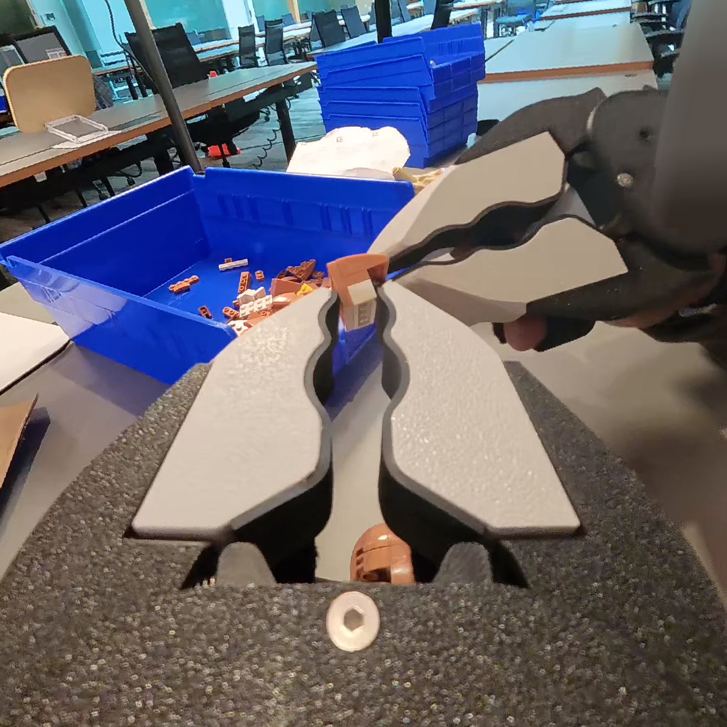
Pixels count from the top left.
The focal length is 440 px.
In camera coordinates, the point at (486, 524) has a depth of 0.066 m.
By my estimate, the point at (328, 533) is 0.245 m from the camera.
The scene depth at the point at (137, 639) is 0.051 m.
The distance from the camera to the point at (443, 463) comes out to 0.075 m.
Taking depth into account, the point at (282, 169) and the point at (486, 524) are 3.550 m apart.
